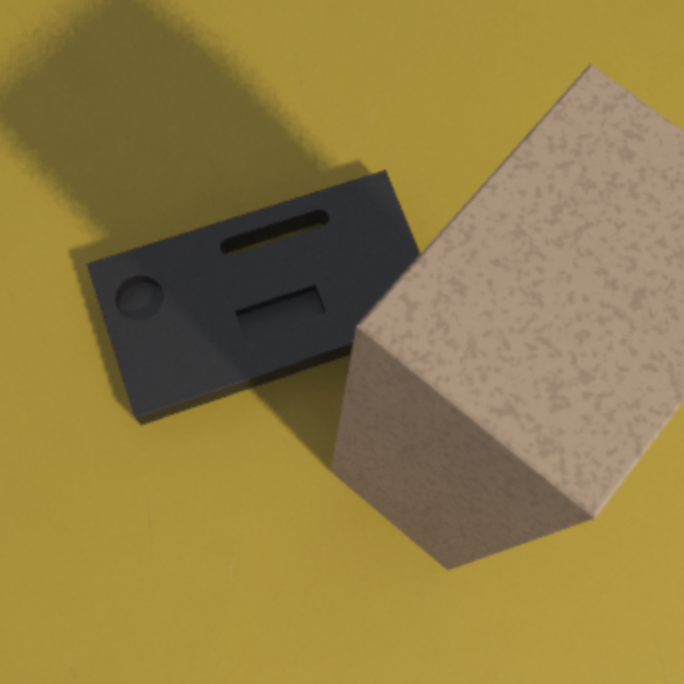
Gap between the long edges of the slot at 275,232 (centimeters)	0.9
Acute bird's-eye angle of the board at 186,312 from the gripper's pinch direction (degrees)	20
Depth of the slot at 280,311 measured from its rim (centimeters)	0.7
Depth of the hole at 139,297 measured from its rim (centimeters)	0.8
